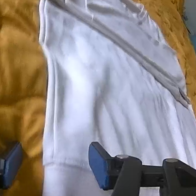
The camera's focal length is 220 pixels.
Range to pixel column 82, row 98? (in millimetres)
213 millimetres

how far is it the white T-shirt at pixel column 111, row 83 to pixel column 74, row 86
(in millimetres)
79 millimetres

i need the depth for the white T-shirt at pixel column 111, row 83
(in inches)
11.2 inches

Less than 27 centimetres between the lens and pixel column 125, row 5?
no

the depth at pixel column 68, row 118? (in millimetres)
189 millimetres

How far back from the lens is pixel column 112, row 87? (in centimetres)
27.9 centimetres

